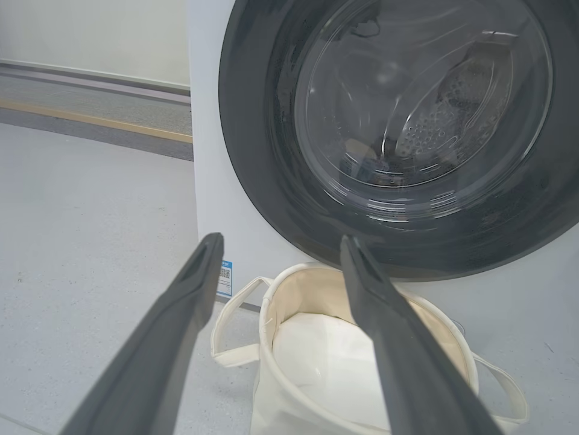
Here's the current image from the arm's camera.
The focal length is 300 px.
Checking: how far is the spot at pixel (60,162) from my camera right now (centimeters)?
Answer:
103.2
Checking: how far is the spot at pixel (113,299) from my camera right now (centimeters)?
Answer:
63.6
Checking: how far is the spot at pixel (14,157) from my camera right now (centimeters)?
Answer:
101.7
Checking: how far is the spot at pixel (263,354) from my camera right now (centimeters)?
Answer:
35.2
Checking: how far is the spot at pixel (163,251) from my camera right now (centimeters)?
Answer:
76.8
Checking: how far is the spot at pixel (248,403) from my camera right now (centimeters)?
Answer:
50.2
